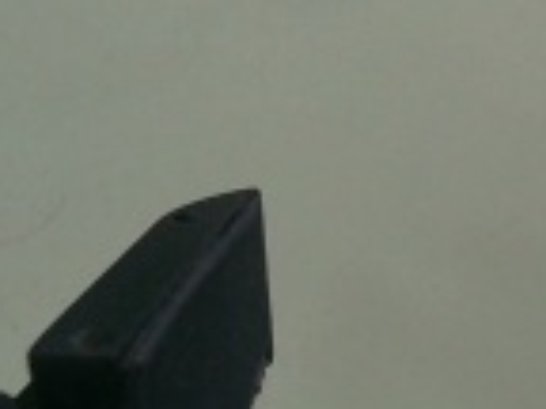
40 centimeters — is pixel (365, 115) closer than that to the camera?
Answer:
yep
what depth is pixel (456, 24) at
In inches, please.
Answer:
9.4 inches
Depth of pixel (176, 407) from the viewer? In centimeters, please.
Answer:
7.6 centimeters
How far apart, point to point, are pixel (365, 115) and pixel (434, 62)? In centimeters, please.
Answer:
2.8 centimeters
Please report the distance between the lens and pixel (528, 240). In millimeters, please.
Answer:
179 millimeters
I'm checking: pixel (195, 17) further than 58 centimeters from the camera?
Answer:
nope
